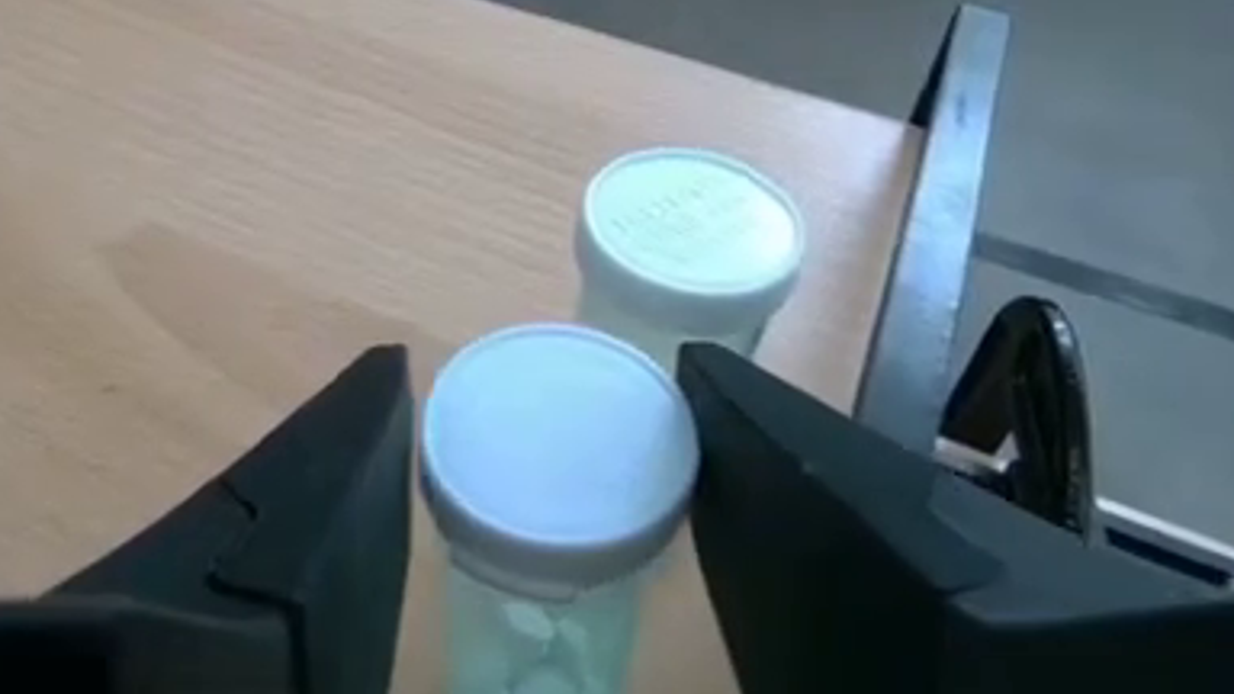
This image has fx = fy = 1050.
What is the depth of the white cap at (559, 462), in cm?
10.9
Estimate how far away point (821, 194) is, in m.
0.232
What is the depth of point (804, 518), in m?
0.075
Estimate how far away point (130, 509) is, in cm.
15.8
